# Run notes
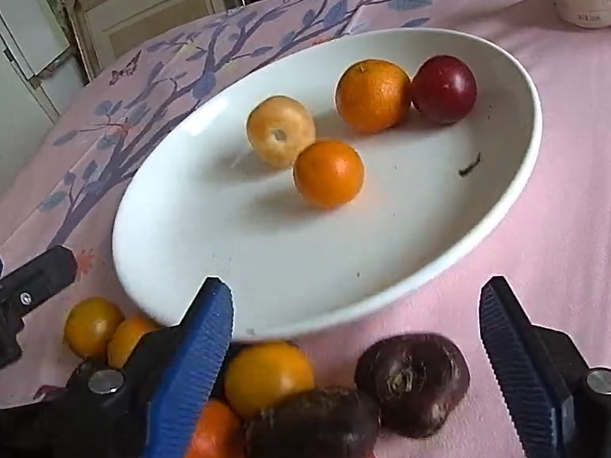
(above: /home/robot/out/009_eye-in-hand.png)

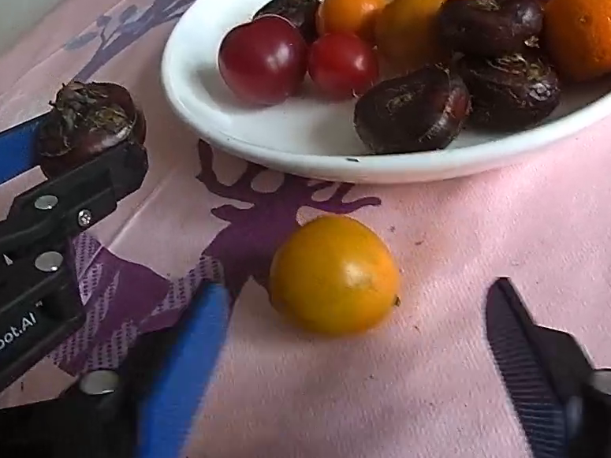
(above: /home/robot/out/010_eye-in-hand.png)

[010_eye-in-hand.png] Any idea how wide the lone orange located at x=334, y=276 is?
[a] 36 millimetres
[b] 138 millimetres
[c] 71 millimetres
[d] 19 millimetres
a
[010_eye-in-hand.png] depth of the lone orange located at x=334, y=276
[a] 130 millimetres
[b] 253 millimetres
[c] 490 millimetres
a
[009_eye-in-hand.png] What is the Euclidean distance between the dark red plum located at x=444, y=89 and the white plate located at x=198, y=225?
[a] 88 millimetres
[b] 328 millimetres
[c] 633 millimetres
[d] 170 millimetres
d
